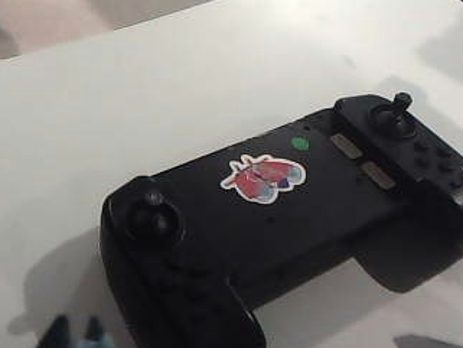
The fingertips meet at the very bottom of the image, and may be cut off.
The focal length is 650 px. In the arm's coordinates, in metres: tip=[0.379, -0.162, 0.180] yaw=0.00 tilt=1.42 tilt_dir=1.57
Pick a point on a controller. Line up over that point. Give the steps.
Controller: at (201, 236)
Where the gripper would land: below the image
Offset right in the image ≈ 0.045 m
Offset up in the image ≈ 0.164 m
Image right, in the arm's axes = (cos(yaw), sin(yaw)) = (cos(0.00), sin(0.00)) = (1.000, 0.000)
Image up, in the arm's axes = (-sin(yaw), cos(yaw)) = (0.000, 1.000)
Move = offset right · image right + offset up · image up = 0.045 · (1.000, 0.000) + 0.164 · (0.000, 1.000) = (0.045, 0.164) m
Target = tip + move = (0.379, -0.162) + (0.045, 0.164) = (0.424, 0.002) m
Distance to move = √(0.045² + 0.164²) = 0.170 m
Lined up before moving (within 0.02 m)? 0.170 ≥ 0.02, so no
